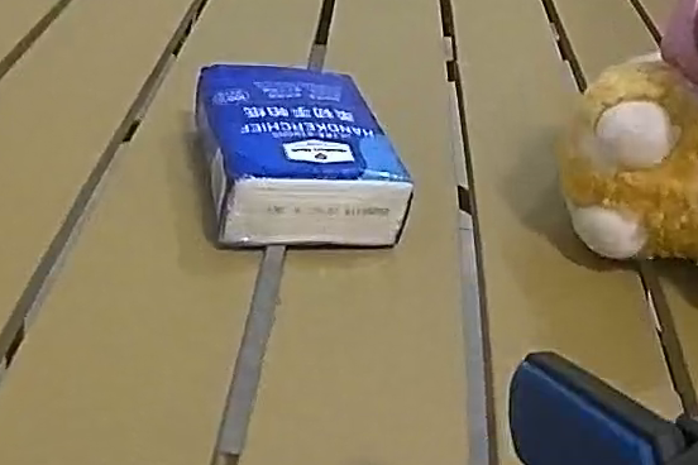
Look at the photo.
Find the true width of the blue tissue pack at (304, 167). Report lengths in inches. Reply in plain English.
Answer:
The estimated width of the blue tissue pack at (304, 167) is 2.3 in.
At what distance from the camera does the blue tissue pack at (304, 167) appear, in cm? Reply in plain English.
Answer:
In this image, the depth of the blue tissue pack at (304, 167) is roughly 26.6 cm.
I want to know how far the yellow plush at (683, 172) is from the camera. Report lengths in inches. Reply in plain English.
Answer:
Looking through the camera, the yellow plush at (683, 172) is about 9.9 in away.
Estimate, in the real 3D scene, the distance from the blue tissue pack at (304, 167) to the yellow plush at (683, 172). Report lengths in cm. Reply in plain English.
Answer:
The actual distance between the blue tissue pack at (304, 167) and the yellow plush at (683, 172) is close to 11.2 cm.
